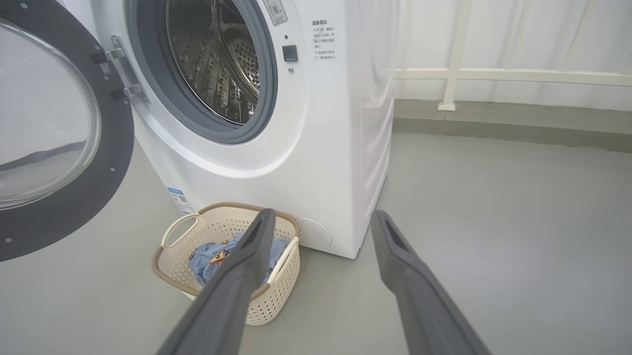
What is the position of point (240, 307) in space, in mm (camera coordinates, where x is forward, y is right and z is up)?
(71, -22, -33)

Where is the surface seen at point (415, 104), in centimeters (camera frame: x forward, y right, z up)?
(122.3, 51.1, 46.7)

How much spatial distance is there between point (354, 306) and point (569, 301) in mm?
441

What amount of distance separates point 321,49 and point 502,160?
88.5 centimetres

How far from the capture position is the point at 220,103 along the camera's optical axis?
65.1 cm

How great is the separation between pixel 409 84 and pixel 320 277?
1.101 metres

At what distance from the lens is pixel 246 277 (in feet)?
0.253

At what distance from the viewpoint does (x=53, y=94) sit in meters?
0.429

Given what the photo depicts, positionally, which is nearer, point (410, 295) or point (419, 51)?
point (410, 295)

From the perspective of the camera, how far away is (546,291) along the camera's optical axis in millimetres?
493

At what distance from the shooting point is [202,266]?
56.8 cm

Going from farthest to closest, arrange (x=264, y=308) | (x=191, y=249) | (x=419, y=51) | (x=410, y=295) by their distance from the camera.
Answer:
(x=419, y=51) → (x=191, y=249) → (x=264, y=308) → (x=410, y=295)

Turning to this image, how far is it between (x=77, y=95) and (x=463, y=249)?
911 millimetres

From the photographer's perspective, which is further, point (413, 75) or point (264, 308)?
point (413, 75)

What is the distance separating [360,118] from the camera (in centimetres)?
41.8

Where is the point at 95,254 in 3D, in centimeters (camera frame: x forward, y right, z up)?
(75.4, -70.0, -18.6)

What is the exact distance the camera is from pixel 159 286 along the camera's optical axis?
0.627 m

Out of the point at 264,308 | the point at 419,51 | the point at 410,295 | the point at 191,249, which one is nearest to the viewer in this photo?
the point at 410,295

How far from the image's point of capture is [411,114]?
1.142m

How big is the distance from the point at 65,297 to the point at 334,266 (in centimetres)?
73.4

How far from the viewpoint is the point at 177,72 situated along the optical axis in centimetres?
56.7

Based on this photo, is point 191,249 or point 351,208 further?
point 191,249

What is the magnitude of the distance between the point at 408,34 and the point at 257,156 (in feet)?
3.323
